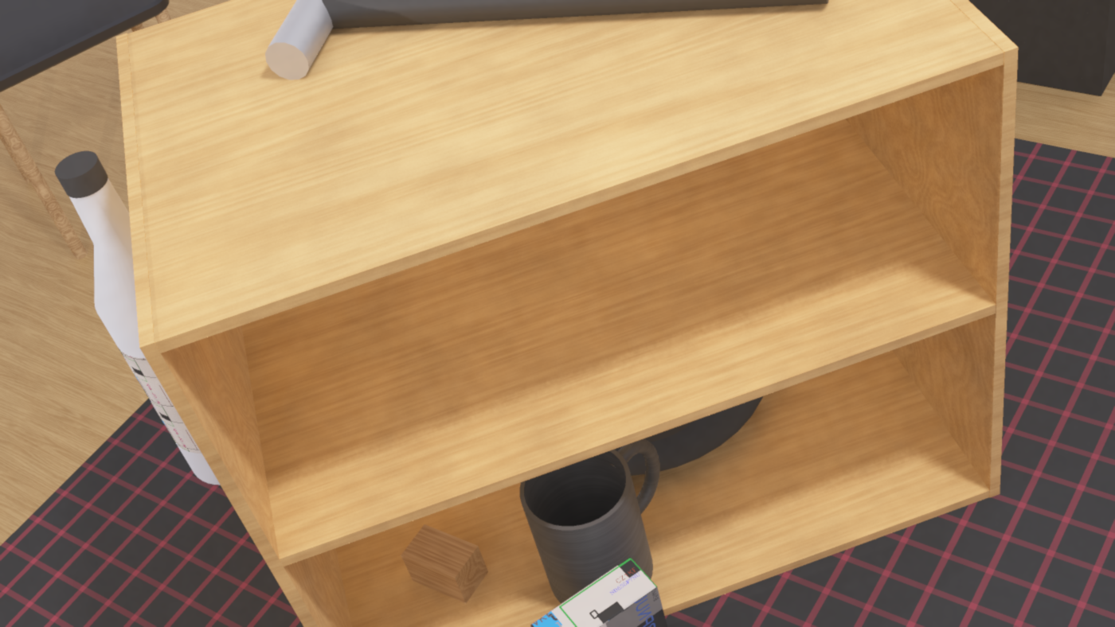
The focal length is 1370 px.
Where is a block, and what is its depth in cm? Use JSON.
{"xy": [444, 563], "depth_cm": 95.1}
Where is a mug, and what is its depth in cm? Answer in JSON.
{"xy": [586, 504], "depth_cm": 96.1}
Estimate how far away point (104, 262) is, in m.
0.96
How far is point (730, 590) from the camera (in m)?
0.93
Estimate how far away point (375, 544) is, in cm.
101.6
